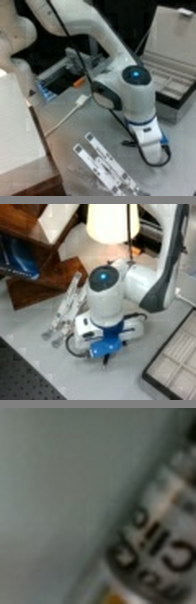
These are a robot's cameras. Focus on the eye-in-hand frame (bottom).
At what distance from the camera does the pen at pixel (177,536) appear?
The pen at pixel (177,536) sits about 1.9 inches away.

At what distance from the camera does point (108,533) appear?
Point (108,533) sits about 2.4 inches away.

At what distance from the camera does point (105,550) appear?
Point (105,550) sits about 2.2 inches away.

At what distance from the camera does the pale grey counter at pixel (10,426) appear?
The pale grey counter at pixel (10,426) sits about 2.2 inches away.

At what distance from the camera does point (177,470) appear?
Point (177,470) sits about 1.9 inches away.

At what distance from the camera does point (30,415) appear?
Point (30,415) sits about 2.2 inches away.

